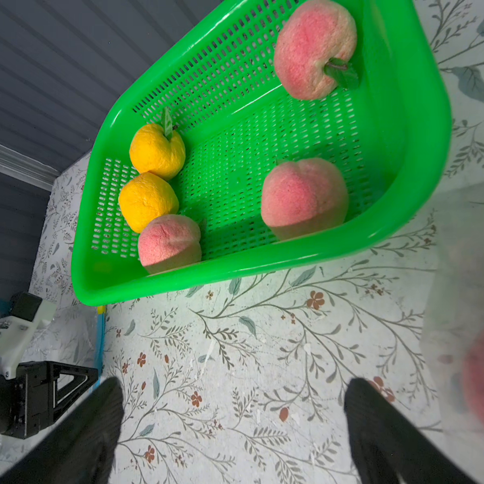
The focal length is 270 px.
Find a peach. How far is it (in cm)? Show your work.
Location: (304, 200)
Edge pixels: (261, 206), (345, 185)
Span in pixels = sqrt((345 - 261)**2 + (206 - 185)**2) = 87 px
Real span ~ 6.5 cm
Distance = focal length * real span / span in pixels = 270 * 6.5 / 87 = 20.2 cm
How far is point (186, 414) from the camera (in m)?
0.290
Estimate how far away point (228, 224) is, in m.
0.321
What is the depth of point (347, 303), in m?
0.226
